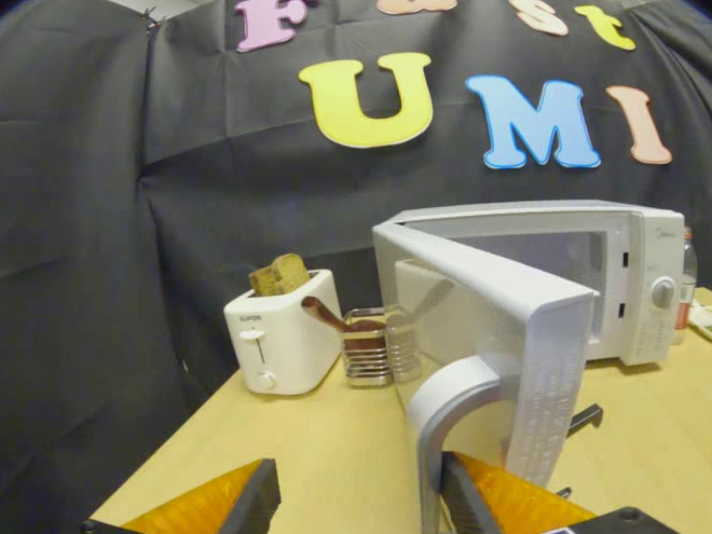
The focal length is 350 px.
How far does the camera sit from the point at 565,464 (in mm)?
263

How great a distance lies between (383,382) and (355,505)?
267 mm

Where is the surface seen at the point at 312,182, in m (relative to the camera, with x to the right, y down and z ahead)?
(-0.108, -0.243, 0.844)

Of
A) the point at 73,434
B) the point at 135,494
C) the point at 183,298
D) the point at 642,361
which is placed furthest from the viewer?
the point at 183,298

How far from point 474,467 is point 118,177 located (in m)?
0.97

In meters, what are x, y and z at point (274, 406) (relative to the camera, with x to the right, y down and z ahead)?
(-0.131, 0.249, 0.497)

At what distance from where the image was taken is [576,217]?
1.279 ft

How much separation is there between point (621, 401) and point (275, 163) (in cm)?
91.2

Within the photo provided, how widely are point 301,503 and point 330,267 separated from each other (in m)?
0.64

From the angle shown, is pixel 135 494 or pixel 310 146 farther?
pixel 310 146

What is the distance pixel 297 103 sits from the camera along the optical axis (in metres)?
0.84

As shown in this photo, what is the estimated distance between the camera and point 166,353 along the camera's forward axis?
0.80 meters

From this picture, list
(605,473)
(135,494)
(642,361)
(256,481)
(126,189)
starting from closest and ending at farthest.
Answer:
(256,481) → (605,473) → (135,494) → (642,361) → (126,189)

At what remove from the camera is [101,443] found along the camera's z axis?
0.54 m

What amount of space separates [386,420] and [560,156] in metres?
0.87

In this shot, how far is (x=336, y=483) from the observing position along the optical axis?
1.020ft

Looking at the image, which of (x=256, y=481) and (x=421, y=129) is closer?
(x=256, y=481)

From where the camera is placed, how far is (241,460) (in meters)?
0.36

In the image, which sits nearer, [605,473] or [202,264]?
[605,473]

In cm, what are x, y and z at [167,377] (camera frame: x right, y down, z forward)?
(-51.0, 32.1, 78.5)

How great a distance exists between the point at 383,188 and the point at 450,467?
798mm

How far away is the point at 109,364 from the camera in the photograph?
63.1 cm

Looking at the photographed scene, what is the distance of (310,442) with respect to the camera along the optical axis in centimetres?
39.5
